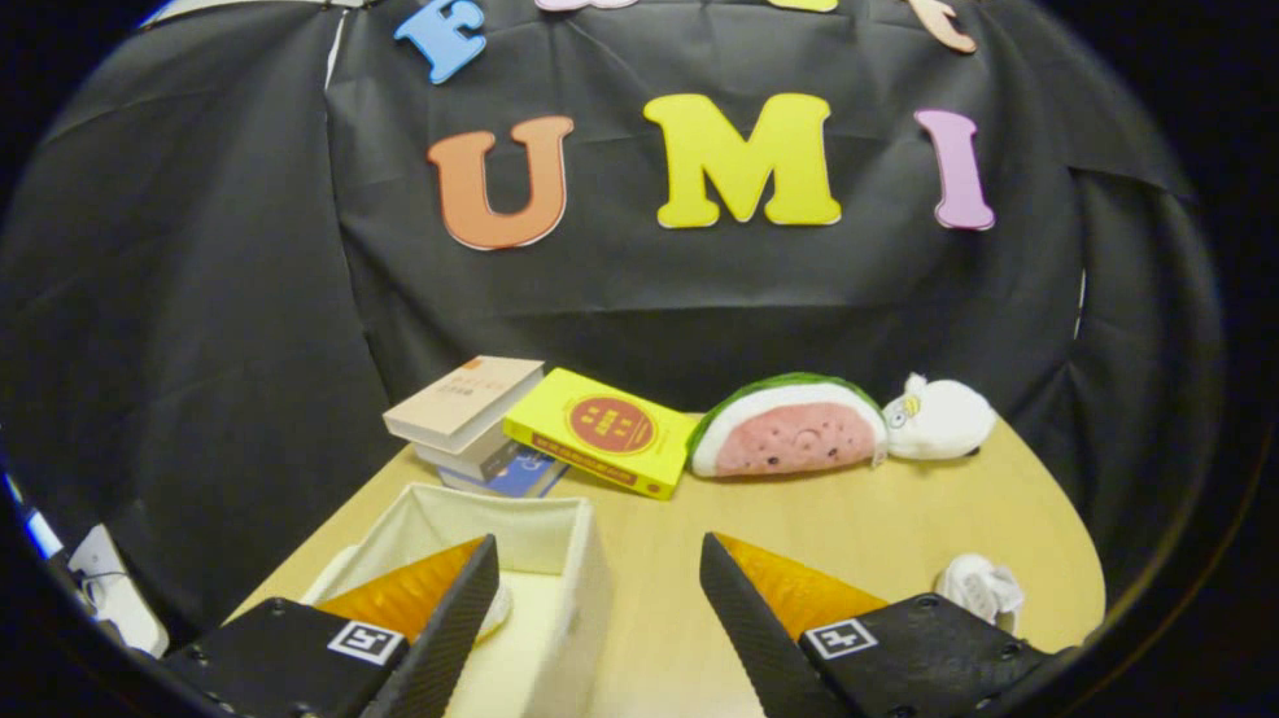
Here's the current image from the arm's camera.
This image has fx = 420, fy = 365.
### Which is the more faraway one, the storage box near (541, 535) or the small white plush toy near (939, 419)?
small white plush toy

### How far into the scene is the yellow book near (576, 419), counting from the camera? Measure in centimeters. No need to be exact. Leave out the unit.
60

